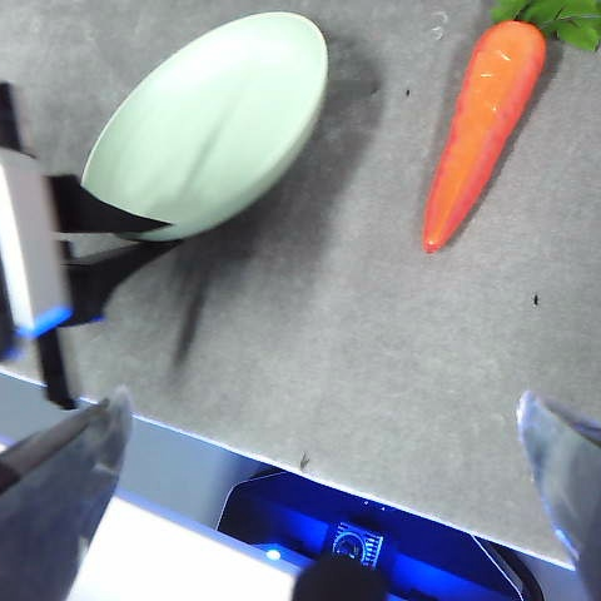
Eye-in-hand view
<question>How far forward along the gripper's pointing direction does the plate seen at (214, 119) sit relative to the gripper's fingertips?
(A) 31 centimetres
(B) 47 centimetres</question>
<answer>(A)</answer>
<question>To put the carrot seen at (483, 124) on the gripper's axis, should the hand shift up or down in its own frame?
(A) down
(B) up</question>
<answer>(B)</answer>
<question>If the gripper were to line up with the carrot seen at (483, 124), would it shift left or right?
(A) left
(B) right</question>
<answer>(B)</answer>
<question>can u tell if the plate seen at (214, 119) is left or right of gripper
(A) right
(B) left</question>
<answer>(B)</answer>
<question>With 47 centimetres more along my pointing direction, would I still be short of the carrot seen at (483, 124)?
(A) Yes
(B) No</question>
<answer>(B)</answer>
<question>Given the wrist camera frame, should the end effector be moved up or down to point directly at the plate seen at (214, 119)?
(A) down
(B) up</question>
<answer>(B)</answer>
